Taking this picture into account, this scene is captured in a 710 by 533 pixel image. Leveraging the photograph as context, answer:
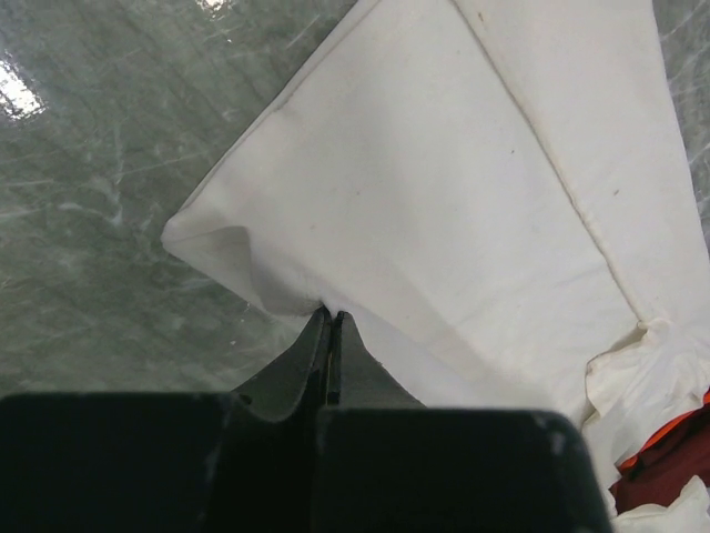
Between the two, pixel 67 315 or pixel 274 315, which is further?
pixel 274 315

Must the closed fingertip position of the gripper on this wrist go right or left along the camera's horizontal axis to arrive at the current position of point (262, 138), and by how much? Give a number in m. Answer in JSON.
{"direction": "left", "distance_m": 0.037}

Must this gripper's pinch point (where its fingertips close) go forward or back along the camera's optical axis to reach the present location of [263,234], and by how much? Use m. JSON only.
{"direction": "forward", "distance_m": 0.080}

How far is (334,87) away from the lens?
208 mm

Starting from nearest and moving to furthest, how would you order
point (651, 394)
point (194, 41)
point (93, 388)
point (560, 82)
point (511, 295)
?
1. point (194, 41)
2. point (93, 388)
3. point (560, 82)
4. point (511, 295)
5. point (651, 394)

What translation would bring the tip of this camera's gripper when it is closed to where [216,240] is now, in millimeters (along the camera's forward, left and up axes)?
(70, 63, 32)

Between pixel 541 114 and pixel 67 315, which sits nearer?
pixel 67 315

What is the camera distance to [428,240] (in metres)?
0.276

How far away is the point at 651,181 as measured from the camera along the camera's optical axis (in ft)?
1.131

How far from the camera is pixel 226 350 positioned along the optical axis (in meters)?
0.253

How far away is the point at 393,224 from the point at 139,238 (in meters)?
0.137

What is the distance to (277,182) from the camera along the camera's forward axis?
0.219 meters

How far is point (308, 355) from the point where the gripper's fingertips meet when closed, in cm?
4.9

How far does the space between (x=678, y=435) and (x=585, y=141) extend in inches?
20.23

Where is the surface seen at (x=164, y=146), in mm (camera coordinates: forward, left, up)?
(190, 83, 54)

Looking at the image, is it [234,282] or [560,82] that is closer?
[234,282]

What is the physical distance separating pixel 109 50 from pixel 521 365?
37.0 centimetres

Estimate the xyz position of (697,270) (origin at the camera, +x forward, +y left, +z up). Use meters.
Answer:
(0.443, -0.355, -0.001)

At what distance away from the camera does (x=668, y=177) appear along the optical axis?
0.351 m

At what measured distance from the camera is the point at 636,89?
0.956ft

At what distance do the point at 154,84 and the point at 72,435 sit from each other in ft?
0.595

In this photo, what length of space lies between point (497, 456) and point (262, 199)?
20.3 centimetres

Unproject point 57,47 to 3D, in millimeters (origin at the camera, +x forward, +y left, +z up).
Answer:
(160, 110, 83)

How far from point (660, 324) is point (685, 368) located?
138mm

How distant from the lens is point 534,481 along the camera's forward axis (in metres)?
0.030

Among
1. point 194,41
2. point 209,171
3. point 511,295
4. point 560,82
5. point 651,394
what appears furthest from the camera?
point 651,394

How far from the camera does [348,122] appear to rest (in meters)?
0.219
